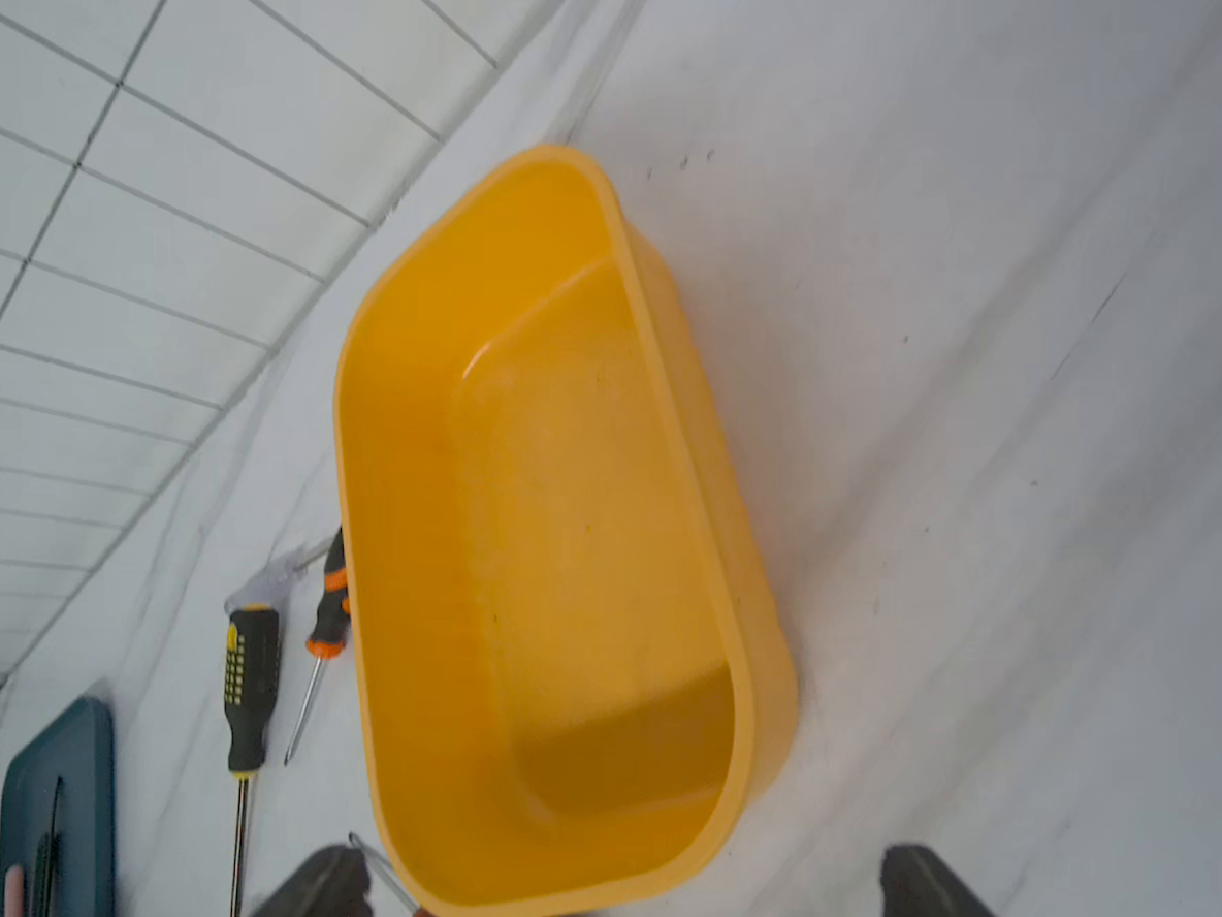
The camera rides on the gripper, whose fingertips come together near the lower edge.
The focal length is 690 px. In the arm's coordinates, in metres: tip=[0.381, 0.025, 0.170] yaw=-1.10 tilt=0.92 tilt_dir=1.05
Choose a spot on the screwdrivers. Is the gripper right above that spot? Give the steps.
Screwdrivers: at (252, 671)
Going straight down, the gripper lands at: (910, 782)
Gap right in the image ≈ -0.367 m
Gap up in the image ≈ 0.032 m
Image right, in the arm's axes = (cos(yaw), sin(yaw)) = (cos(-1.10), sin(-1.10)) = (0.454, -0.891)
Image up, in the arm's axes = (-sin(yaw), cos(yaw)) = (0.891, 0.454)
Move = gap right × image right + gap up × image up = -0.367 × (0.454, -0.891) + 0.032 × (0.891, 0.454) = (-0.138, 0.342) m
Target = tip + move = (0.381, 0.025) + (-0.138, 0.342) = (0.243, 0.367) m
Distance to move = √((-0.138)² + 0.342²) = 0.369 m
Lined up (within 0.02 m)? 0.369 ≥ 0.02, so no
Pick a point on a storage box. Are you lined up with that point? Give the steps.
Storage box: at (408, 423)
Going straight down, the gripper lands at: (910, 782)
Gap right in the image ≈ -0.212 m
Gap up in the image ≈ 0.139 m
Image right, in the arm's axes = (cos(yaw), sin(yaw)) = (cos(-1.10), sin(-1.10)) = (0.454, -0.891)
Image up, in the arm's axes = (-sin(yaw), cos(yaw)) = (0.891, 0.454)
Move = gap right × image right + gap up × image up = -0.212 × (0.454, -0.891) + 0.139 × (0.891, 0.454) = (0.028, 0.252) m
Target = tip + move = (0.381, 0.025) + (0.028, 0.252) = (0.409, 0.277) m
Distance to move = √(0.028² + 0.252²) = 0.254 m
Lined up (within 0.02 m)? 0.254 ≥ 0.02, so no
